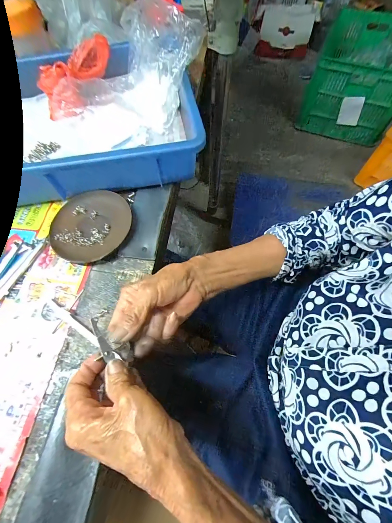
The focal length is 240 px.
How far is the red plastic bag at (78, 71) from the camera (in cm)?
41.3
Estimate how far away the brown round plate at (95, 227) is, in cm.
34.1
